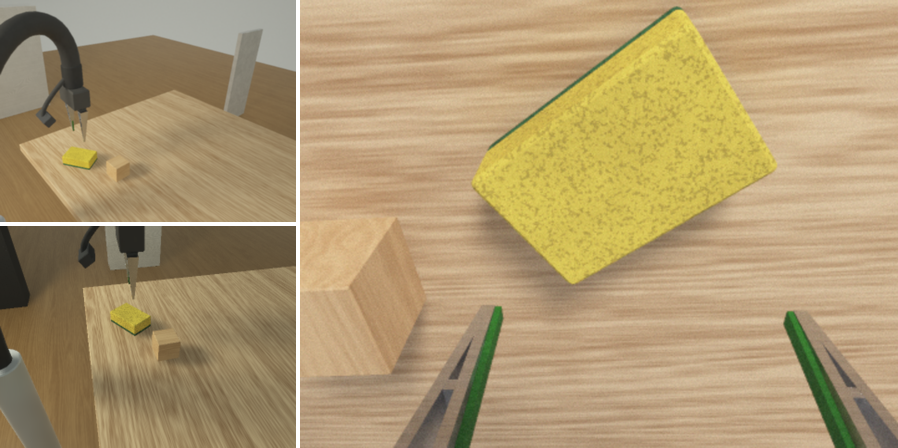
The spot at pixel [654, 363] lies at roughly 284 mm from the camera.
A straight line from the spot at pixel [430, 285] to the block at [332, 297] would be 66 mm long.
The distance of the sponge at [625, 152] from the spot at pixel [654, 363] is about 158 mm.
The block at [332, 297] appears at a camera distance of 189 mm.
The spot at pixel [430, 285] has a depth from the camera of 253 mm.
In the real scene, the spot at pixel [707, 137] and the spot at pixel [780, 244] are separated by 93 mm, point to point.
